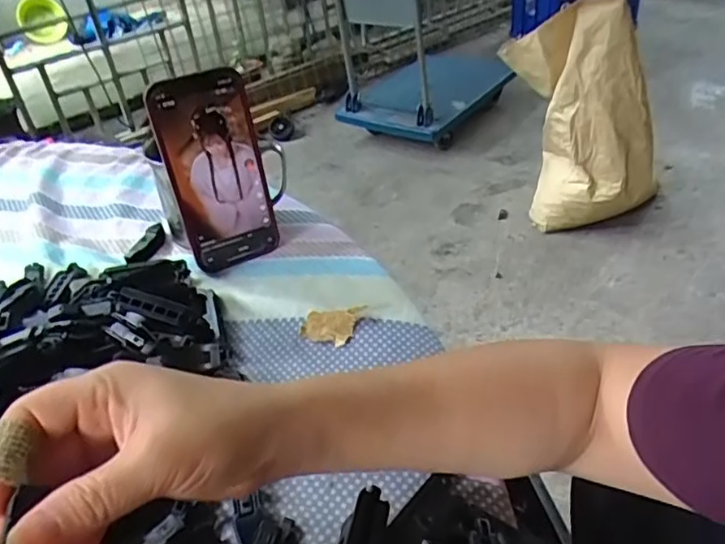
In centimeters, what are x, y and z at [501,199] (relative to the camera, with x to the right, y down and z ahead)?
(51.2, -26.8, 221.3)

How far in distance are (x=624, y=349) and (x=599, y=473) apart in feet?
0.242

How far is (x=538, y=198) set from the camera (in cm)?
196.6

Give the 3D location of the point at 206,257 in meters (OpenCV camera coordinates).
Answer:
(-0.135, -0.012, 0.518)

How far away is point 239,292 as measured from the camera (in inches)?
19.22

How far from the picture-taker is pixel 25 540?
196mm

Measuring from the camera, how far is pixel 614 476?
343mm

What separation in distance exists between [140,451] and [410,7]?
2.213m

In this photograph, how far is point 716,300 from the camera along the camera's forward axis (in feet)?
5.256

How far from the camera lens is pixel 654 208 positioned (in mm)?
2041

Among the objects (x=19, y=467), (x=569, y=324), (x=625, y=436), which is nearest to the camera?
(x=19, y=467)

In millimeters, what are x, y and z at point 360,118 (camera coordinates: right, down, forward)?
(-7, -666, 2599)

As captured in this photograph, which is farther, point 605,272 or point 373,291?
point 605,272

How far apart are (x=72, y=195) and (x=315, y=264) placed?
0.315 metres

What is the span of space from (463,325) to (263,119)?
5.571 ft

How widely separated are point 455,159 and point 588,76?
0.787 meters

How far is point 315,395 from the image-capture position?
274mm

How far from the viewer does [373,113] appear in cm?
252.7

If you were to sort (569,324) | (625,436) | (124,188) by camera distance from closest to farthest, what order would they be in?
(625,436) → (124,188) → (569,324)

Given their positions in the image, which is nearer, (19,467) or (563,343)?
(19,467)

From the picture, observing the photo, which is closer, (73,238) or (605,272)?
(73,238)

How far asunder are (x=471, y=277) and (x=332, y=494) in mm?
1484

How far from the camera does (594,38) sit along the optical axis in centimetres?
161.3
